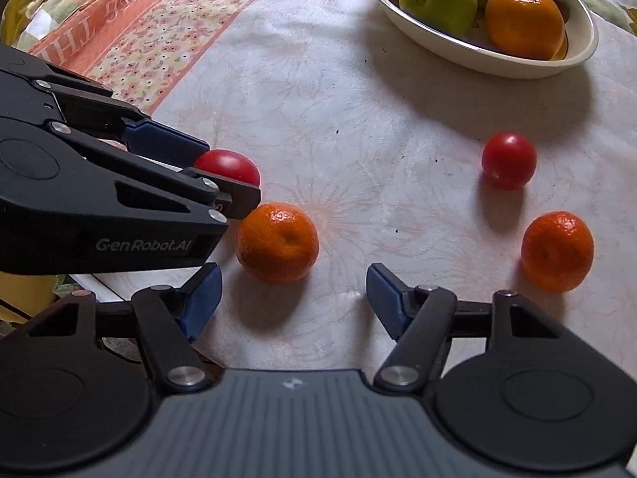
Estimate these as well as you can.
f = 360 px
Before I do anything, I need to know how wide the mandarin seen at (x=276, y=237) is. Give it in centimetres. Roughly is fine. 4 centimetres
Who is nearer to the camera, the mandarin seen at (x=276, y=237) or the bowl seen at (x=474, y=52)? The mandarin
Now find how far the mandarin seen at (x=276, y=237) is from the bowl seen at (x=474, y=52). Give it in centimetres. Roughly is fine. 16 centimetres
